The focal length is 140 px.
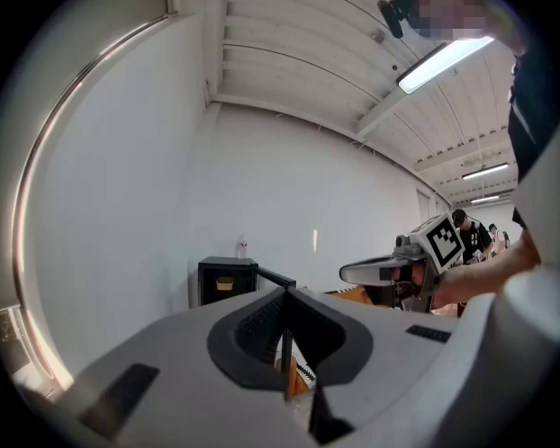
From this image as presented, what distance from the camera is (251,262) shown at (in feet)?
3.243

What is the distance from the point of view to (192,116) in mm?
924

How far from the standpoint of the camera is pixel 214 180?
117.2cm

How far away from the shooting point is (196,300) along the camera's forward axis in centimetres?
101.3

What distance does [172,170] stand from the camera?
85.1cm

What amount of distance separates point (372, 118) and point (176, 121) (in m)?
2.152

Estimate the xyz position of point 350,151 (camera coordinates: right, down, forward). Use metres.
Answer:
(1.059, -1.091, 1.755)

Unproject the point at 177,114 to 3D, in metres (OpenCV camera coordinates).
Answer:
(-0.765, -0.811, 0.702)

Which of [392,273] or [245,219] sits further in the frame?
[245,219]

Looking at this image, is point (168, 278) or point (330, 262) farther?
point (330, 262)

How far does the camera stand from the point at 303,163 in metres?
1.482

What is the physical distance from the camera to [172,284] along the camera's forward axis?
914 mm

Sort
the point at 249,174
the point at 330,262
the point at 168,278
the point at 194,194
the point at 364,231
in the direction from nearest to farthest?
the point at 168,278
the point at 194,194
the point at 249,174
the point at 330,262
the point at 364,231

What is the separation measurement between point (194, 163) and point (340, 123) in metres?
1.880

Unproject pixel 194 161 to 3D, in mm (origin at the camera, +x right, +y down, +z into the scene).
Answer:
(-800, -585, 1089)

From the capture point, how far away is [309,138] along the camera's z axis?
1550 mm

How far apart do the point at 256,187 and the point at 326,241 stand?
0.949m

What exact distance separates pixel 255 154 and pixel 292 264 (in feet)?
3.926

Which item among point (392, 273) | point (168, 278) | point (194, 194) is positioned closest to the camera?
point (392, 273)

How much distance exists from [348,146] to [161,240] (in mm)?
2498

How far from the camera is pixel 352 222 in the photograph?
160.6 centimetres

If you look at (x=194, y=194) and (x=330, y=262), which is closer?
(x=194, y=194)

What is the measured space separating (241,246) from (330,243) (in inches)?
38.15
